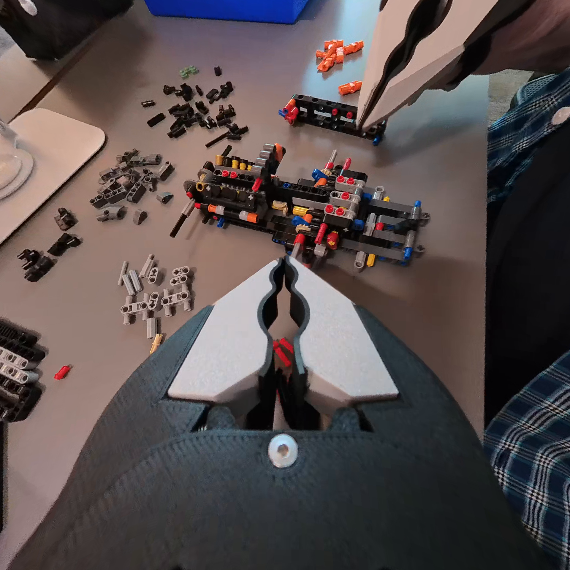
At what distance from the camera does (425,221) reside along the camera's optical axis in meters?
0.196

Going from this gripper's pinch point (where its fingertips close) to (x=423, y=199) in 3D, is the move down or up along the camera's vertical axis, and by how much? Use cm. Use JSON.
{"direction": "up", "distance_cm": 6.2}

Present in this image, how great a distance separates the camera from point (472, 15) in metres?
0.137

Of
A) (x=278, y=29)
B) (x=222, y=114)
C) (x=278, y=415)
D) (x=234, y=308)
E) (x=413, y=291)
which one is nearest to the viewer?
(x=234, y=308)

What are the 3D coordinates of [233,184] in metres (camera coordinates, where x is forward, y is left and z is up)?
(0.212, 0.045, 0.089)

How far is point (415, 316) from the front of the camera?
178 mm

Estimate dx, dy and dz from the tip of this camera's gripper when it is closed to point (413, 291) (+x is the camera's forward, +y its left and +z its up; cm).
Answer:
(3.4, -9.9, -2.0)

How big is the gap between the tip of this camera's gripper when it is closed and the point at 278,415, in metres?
0.104

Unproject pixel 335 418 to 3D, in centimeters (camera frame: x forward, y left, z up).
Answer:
(5.8, -1.2, -3.2)

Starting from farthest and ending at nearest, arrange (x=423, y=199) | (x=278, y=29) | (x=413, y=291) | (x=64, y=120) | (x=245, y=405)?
1. (x=278, y=29)
2. (x=64, y=120)
3. (x=423, y=199)
4. (x=413, y=291)
5. (x=245, y=405)

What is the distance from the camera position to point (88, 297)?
8.48 inches

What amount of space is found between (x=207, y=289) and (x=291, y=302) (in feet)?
0.394

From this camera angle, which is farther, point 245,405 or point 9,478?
point 9,478

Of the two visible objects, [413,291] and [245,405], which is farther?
[413,291]

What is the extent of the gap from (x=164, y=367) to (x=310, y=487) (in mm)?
50

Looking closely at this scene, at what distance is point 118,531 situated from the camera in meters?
0.039

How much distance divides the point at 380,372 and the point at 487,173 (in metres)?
0.277

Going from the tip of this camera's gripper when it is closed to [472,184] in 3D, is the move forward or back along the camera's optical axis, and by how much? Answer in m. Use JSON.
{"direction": "forward", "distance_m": 0.064}

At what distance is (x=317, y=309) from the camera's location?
0.305 ft

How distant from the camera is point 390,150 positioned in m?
0.242

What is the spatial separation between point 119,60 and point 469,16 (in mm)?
469

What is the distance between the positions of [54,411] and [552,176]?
415 millimetres

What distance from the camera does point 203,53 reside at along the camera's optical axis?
349 mm

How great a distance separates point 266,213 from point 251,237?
27 mm

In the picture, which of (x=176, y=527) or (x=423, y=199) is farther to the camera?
(x=423, y=199)

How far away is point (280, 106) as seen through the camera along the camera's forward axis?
0.286 meters

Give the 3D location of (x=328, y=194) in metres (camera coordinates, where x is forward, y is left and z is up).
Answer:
(0.186, -0.034, 0.070)
